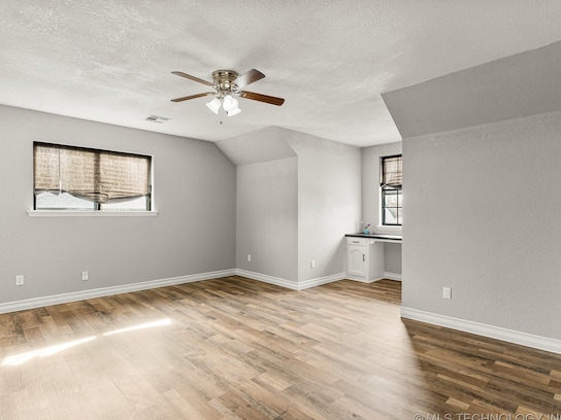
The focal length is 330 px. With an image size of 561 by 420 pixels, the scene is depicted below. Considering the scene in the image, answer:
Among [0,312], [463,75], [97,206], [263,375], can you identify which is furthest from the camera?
[97,206]

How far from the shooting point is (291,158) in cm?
550

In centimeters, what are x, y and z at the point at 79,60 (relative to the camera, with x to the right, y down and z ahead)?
(-172, -128, 275)

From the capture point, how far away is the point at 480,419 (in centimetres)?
203

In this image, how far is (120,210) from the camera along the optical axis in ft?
16.7

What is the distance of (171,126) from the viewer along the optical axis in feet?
16.3

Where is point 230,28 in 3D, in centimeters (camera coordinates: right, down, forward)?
(-35, -127, 228)

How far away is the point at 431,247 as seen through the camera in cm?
383

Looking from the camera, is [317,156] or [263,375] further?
[317,156]

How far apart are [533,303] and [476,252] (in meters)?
0.65

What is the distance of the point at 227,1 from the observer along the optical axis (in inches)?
78.2

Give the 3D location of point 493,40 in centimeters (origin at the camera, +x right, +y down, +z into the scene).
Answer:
(156, -124, 244)

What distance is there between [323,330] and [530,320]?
198cm

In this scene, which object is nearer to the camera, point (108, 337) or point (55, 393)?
point (55, 393)

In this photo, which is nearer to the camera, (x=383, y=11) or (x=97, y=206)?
(x=383, y=11)

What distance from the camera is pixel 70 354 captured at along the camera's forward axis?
2.88 m

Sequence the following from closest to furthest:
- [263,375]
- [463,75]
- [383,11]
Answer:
[383,11]
[263,375]
[463,75]

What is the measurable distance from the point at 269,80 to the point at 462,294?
3.05m

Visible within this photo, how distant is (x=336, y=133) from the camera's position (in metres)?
5.40

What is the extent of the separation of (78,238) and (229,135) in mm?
2804

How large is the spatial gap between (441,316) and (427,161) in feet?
5.88

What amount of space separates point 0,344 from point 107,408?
1.85 meters

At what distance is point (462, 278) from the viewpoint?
11.8ft
